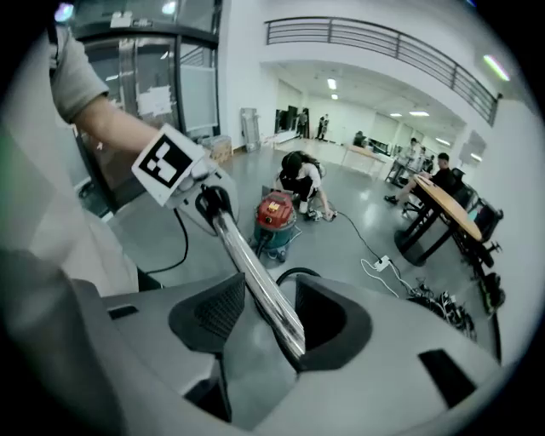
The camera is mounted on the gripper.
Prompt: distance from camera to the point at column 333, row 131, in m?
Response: That's 6.192m.

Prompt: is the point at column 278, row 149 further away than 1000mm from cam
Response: yep

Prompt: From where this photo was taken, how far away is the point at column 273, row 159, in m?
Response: About 2.915m from the camera.

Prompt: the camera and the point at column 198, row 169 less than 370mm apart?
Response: yep

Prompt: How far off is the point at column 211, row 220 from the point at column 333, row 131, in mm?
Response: Estimated: 8454mm.

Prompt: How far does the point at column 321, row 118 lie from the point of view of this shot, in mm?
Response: Roughly 6020mm from the viewpoint.

